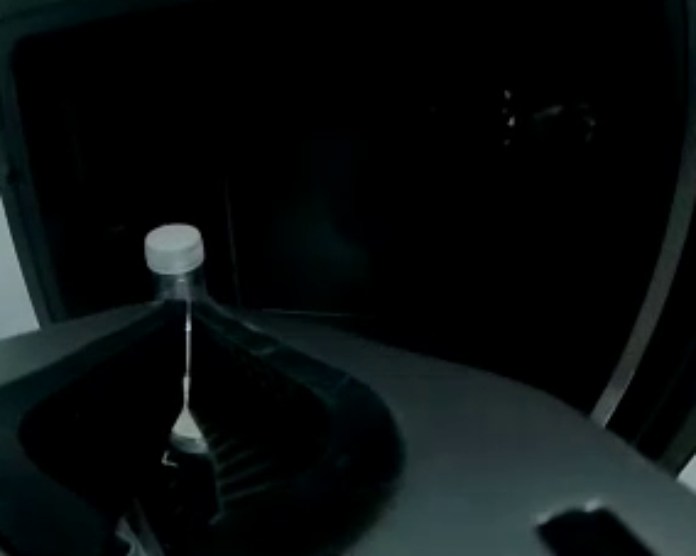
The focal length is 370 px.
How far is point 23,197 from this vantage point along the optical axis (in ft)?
0.522

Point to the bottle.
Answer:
[177, 260]

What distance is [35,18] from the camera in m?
0.103

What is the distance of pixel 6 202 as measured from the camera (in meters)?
0.160

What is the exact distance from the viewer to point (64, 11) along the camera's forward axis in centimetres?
10.3

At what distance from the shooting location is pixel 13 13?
0.324 feet
